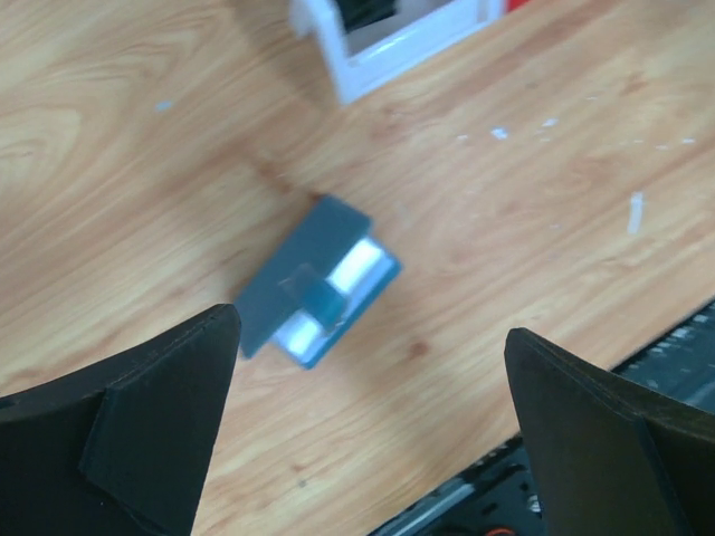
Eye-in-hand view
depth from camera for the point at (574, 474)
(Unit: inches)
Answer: Roughly 3.8 inches.
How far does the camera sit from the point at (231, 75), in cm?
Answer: Roughly 31.3 centimeters.
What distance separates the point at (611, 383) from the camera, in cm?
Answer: Roughly 9.5 centimeters.
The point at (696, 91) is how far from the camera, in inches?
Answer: Roughly 14.8 inches.
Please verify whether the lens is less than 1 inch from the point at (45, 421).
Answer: Nope.
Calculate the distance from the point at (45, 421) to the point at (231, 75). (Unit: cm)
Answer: Roughly 28.8 centimeters.
